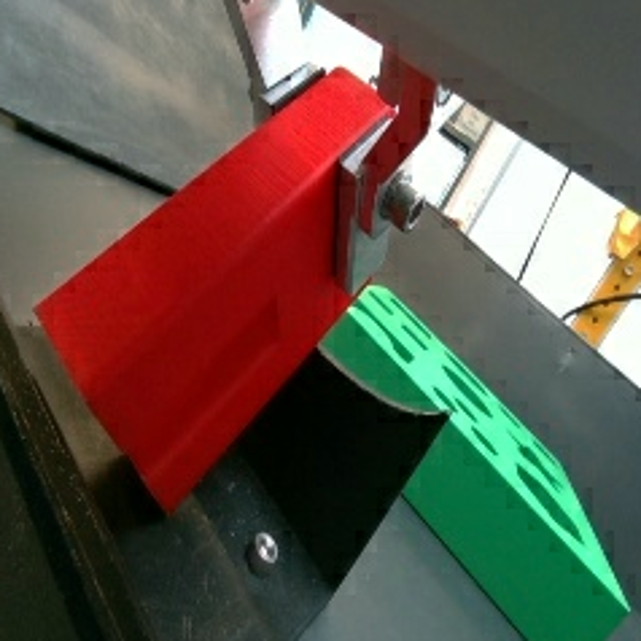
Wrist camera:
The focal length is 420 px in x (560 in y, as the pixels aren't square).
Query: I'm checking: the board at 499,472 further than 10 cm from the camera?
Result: Yes
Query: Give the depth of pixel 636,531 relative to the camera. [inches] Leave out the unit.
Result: 18.3
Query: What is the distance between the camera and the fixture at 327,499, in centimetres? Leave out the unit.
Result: 16.3
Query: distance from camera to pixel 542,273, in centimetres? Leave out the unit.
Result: 167.5
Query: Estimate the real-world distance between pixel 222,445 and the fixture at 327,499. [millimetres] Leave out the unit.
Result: 50
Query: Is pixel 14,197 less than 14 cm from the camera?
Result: No
